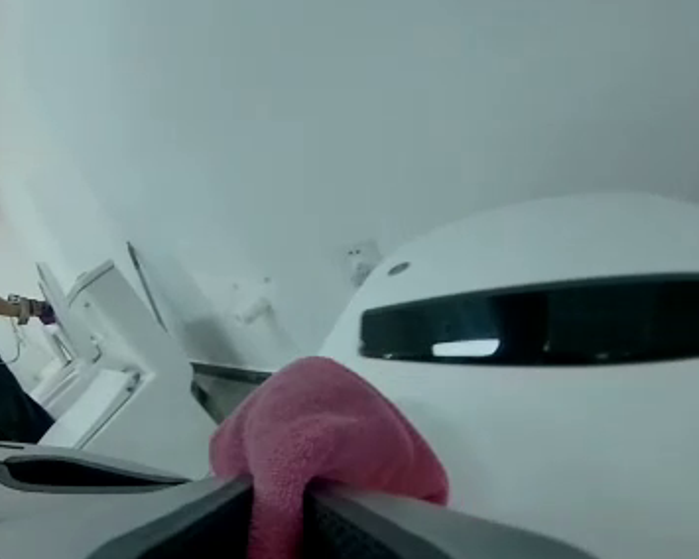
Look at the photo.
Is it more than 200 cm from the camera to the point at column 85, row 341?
nope
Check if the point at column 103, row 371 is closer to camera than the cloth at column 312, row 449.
nope
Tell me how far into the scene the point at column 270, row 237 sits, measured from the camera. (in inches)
26.2 in
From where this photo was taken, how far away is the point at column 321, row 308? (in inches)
28.1 in
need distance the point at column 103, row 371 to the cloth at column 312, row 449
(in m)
1.065 m
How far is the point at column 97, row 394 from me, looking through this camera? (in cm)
62.0 cm
